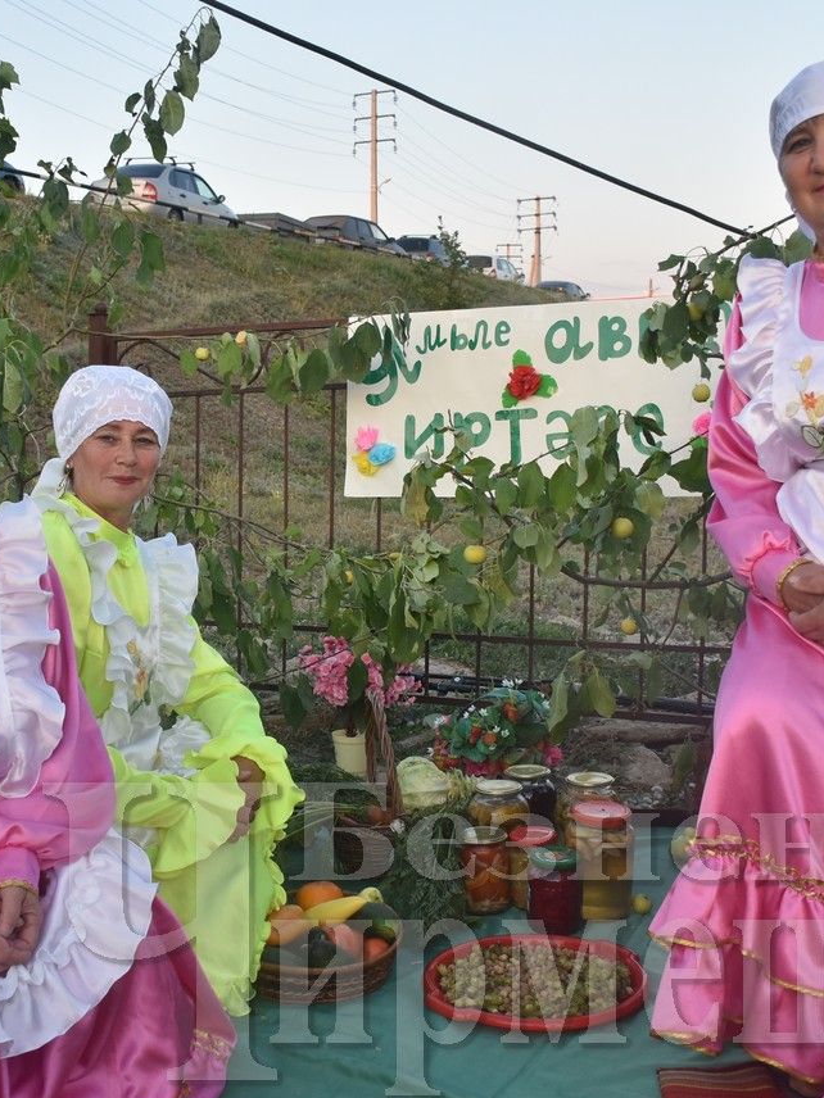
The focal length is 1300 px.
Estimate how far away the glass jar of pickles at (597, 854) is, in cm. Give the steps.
Edges: (599, 800), (607, 922)
Real size ≈ 33.9 cm
Apparent size = sqrt((607 - 599)^2 + (922 - 800)^2) = 122 px
Distance = focal length * real size / apparent size = 1300 * 33.9 / 122 = 361.2 cm
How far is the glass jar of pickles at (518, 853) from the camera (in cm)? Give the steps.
Edges: (547, 821), (512, 902)
Real size ≈ 25.4 cm
Apparent size = sqrt((547 - 512)^2 + (902 - 821)^2) = 88 px
Distance = focal length * real size / apparent size = 1300 * 25.4 / 88 = 375.2 cm
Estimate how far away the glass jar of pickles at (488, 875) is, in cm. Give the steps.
Edges: (479, 825), (489, 914)
Real size ≈ 25.4 cm
Apparent size = sqrt((489 - 479)^2 + (914 - 825)^2) = 90 px
Distance = focal length * real size / apparent size = 1300 * 25.4 / 90 = 366.9 cm
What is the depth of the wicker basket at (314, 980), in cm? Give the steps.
Edges: (258, 976), (394, 966)
Real size ≈ 33.0 cm
Apparent size = sqrt((394 - 258)^2 + (976 - 966)^2) = 136 px
Distance = focal length * real size / apparent size = 1300 * 33.0 / 136 = 315.4 cm
